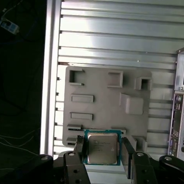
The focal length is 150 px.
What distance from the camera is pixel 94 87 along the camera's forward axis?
0.39 metres

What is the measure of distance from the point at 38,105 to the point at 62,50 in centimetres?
95.7

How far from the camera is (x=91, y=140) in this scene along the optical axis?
15.3cm

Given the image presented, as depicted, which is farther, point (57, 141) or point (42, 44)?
point (42, 44)

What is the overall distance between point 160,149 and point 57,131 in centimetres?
27.4

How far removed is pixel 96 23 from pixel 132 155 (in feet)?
1.16

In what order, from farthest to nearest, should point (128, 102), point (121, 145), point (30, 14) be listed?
point (30, 14) > point (128, 102) > point (121, 145)

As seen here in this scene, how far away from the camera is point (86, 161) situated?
15.6 cm

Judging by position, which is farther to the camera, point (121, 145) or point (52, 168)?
point (121, 145)

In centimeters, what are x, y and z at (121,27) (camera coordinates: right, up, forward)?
(7.5, 16.3, 38.8)

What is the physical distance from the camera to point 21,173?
0.08 meters

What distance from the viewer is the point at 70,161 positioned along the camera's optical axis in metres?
0.10

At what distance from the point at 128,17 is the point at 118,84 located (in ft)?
0.56

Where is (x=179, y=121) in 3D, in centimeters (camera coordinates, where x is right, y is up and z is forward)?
(19.9, -6.7, 34.2)

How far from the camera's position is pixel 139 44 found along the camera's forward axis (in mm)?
387

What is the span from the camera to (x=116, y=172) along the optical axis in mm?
403

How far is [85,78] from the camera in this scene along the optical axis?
1.285 ft

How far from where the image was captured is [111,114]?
39.1 centimetres

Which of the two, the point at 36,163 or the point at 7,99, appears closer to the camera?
the point at 36,163

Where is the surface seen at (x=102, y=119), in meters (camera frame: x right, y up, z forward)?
(0.026, -0.070, 0.393)

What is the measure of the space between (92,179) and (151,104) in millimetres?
253

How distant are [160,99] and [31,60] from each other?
1111 millimetres

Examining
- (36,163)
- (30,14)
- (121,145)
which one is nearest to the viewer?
(36,163)
